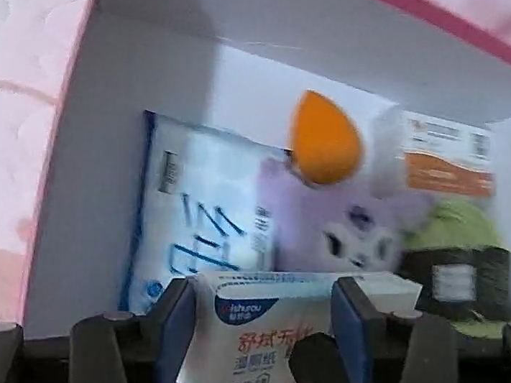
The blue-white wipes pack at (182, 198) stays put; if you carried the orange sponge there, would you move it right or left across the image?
left

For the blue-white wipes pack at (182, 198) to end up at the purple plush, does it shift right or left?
right

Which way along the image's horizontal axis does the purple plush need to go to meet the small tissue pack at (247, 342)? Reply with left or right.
left

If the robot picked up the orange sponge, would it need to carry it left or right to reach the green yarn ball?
right

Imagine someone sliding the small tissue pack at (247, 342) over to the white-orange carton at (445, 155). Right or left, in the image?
right

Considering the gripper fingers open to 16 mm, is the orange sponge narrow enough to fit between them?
no

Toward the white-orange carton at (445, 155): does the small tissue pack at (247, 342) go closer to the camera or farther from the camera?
farther

